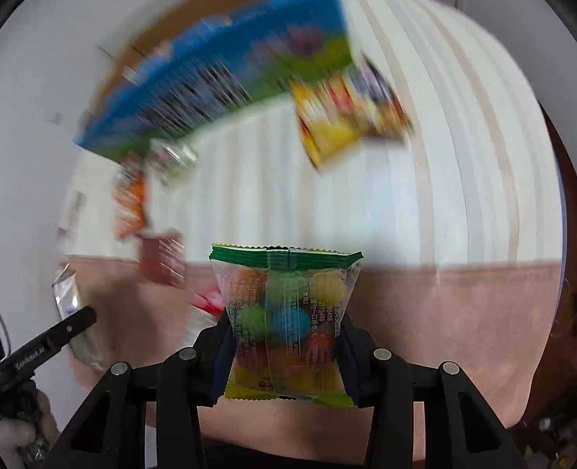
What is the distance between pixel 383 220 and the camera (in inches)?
7.13

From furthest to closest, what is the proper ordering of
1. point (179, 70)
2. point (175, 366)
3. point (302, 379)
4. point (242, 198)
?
1. point (242, 198)
2. point (179, 70)
3. point (302, 379)
4. point (175, 366)

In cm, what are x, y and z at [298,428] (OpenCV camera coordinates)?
(1.1, 19.3, 18.1)

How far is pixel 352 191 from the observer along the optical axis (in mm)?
195

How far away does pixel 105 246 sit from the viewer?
31.2cm

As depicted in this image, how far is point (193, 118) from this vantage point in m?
0.224

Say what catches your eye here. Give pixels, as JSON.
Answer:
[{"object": "clear candy bag", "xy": [286, 317]}]

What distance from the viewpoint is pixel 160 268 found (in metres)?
0.268

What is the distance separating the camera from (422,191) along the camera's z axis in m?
0.171

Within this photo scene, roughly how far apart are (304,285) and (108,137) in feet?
0.923

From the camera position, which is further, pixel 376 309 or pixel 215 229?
pixel 215 229

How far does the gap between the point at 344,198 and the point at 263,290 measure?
13.1cm

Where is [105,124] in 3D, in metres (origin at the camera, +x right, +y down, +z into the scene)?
(-0.198, -0.123, 0.184)

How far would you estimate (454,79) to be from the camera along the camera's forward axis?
166 mm

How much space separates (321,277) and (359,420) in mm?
181

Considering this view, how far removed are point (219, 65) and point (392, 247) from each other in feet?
0.684

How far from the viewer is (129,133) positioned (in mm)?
213

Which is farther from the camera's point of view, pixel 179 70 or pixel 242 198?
pixel 242 198
